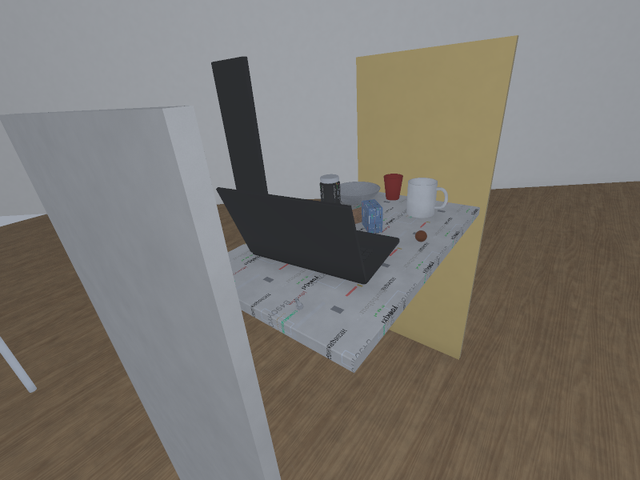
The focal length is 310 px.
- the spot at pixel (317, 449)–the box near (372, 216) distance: 33.8 inches
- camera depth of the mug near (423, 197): 37.7 inches
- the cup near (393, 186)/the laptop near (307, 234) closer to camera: The laptop
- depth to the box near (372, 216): 35.0 inches
